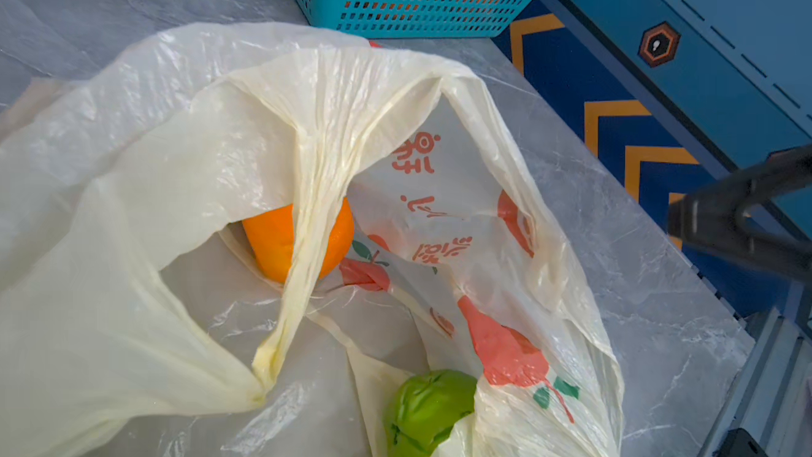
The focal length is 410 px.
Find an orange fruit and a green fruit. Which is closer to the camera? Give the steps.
Orange fruit: at (273, 241), depth ≈ 26.3 cm
Green fruit: at (432, 402), depth ≈ 23.2 cm
Comparison: 23.2 < 26.3
Closer to the camera: green fruit
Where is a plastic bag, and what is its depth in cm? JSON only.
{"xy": [64, 305], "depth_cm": 9.6}
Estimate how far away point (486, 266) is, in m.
0.219
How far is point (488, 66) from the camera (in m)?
0.544
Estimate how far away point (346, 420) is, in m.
0.265
